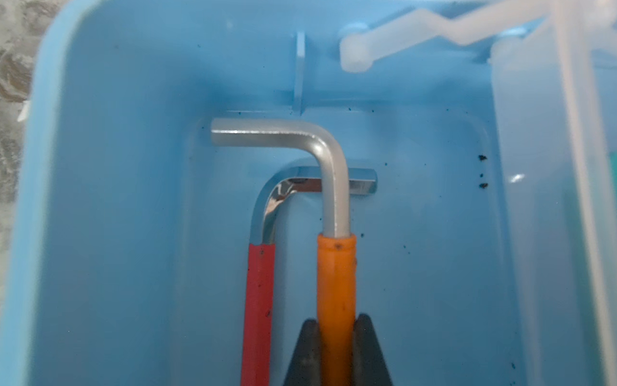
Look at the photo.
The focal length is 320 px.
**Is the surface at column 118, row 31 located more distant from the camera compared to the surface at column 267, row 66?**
Nope

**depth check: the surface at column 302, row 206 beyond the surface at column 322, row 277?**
Yep

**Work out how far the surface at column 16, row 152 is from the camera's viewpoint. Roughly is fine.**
137 mm

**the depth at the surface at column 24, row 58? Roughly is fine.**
139 mm

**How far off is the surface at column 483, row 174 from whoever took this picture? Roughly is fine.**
145 mm

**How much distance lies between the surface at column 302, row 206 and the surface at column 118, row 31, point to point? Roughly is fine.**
86 mm

